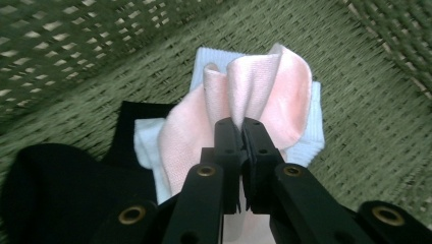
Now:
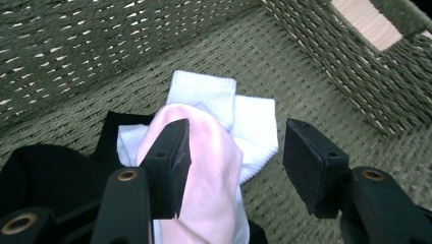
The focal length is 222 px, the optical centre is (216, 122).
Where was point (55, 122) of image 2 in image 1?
[63, 114]
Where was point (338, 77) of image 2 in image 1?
[400, 52]
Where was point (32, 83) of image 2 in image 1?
[28, 69]
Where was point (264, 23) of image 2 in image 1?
out of view
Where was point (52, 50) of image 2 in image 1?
[46, 26]
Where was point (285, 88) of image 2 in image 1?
[331, 68]
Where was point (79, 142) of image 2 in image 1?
[92, 138]
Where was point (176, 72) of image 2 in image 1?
[200, 50]
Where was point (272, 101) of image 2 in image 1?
[317, 83]
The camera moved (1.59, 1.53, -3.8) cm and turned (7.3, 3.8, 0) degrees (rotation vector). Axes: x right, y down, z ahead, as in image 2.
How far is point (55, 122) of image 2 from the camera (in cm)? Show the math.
In image 1: (63, 114)
Lens distortion: small
Without the rotation = (63, 114) rotated by (-7.3, -3.8, 0) degrees = (40, 143)
Shift in y = 143 − 122 = 21 px
Pixels from centre = 143 − 122 = 21 px
Depth = (focal length × move down − pixels from centre × move ahead) ÷ shift = (222 × 1.53 − 21 × (-3.8)) ÷ 21 = (339.66 − (-79.8)) ÷ 21 = 419.46 ÷ 21 = 20.0 cm
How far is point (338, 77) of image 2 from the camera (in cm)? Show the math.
In image 1: (400, 52)
Lens distortion: small
Without the rotation = (400, 52) rotated by (-7.3, -3.8, 0) degrees = (371, 85)
Shift in x = 371 − 338 = 33 px
Pixels from centre = 371 − 216 = 155 px
Depth = (focal length × move right − pixels from centre × move ahead) ÷ shift = (222 × 1.59 − 155 × (-3.8)) ÷ 33 = (352.98 − (-589)) ÷ 33 = 941.98 ÷ 33 = 28.5 cm
